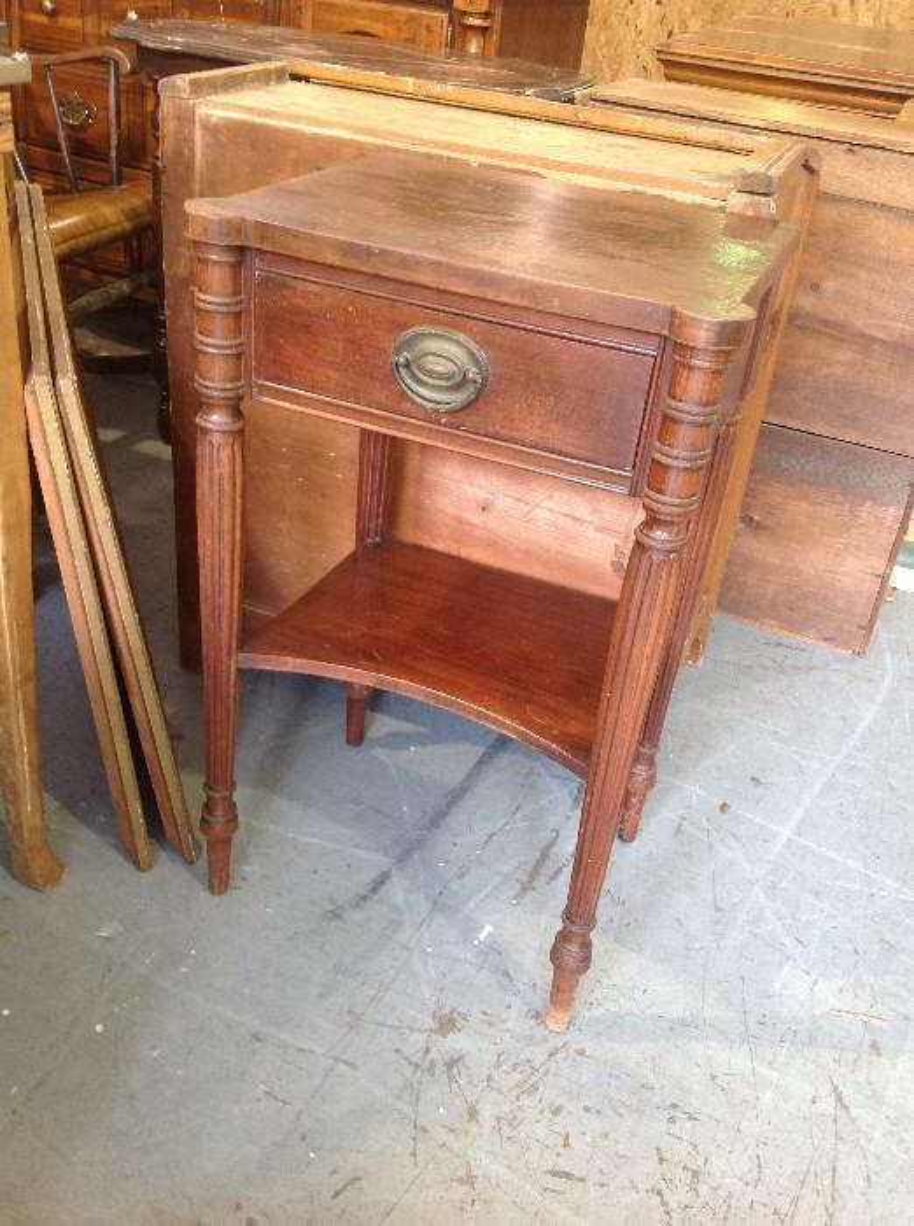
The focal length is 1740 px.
Question: What's the 3D distance point (433, 552) to the table foot at (568, 971), in m? A rough figure will do. Number only.
Answer: 0.6

Question: The wooden end table top at (345, 55) and the table corner post at (641, 622): distance, in m? A rough figure will do. Number only.
Answer: 1.0

Question: At what distance from the camera does the table foot at (568, 971) appear, in m? A rough figure will do. Number only.
Answer: 1.7

Question: Compute the depth of the wooden end table top at (345, 55) in camera coordinates. (Unit: m) A rough figure will do. Number only.
Answer: 2.2

Question: Estimate how far from the lens the wooden slat at (79, 568) is. (Unit: m) A rough figure will do. Number only.
Answer: 1.7

Question: Tell me: point (111, 944) or the table corner post at (641, 622), which is nearer the camera?
Answer: table corner post at (641, 622)

Question: Compute the depth of the brass hardware at (440, 368) in camera coordinates. (Unit: m) A rough figure will do. Number only.
Answer: 1.5

Question: How do point (175, 6) and point (435, 493) compare, which is closer to the camera?
Answer: point (435, 493)

